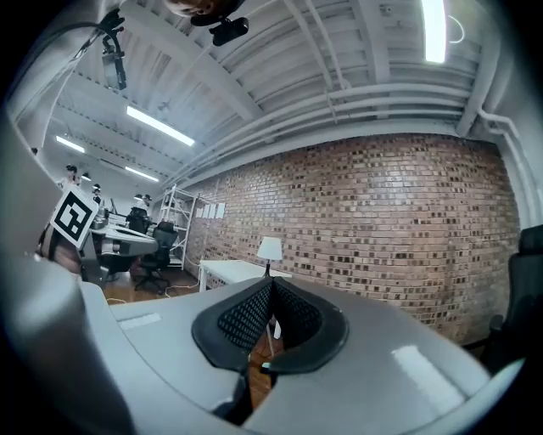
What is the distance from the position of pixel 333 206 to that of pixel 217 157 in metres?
2.366

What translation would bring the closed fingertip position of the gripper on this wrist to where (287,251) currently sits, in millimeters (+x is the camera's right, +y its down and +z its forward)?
(168, 360, 1290)

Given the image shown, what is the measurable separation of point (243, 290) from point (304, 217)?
135.8 centimetres

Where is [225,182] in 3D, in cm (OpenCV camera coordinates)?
(-94.8, -63.6, 243.3)

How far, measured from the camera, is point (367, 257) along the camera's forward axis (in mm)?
961

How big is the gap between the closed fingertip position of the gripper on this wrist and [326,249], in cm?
123.4

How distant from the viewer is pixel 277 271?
138.0 cm

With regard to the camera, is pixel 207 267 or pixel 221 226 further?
pixel 221 226

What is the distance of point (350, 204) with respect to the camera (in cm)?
115.4

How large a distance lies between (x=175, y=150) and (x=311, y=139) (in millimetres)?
3519

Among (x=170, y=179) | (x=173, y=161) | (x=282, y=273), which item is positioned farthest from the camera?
(x=170, y=179)

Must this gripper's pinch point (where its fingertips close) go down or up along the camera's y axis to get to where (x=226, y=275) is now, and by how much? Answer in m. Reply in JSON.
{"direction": "down", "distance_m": 0.465}

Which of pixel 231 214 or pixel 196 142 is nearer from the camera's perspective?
pixel 231 214

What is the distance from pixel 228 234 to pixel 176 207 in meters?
1.961

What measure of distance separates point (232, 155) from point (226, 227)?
5.135 feet

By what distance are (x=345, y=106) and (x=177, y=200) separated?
152.27 inches

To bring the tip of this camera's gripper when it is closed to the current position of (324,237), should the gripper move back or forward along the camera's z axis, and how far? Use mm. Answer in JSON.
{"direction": "forward", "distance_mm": 1113}

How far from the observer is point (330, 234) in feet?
3.915

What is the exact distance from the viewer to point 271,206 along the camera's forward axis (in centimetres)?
166.4

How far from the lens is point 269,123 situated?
6.076 feet

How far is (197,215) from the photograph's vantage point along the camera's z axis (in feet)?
9.095

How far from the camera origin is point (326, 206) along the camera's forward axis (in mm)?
1285

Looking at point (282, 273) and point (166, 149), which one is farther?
point (166, 149)

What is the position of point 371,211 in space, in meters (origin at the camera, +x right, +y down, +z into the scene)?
(0.925, -0.020, 1.033)

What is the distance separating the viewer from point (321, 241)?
1228 millimetres

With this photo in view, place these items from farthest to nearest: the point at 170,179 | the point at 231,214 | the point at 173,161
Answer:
the point at 170,179 > the point at 173,161 > the point at 231,214

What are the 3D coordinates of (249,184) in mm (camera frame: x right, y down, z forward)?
(-383, -473, 2019)
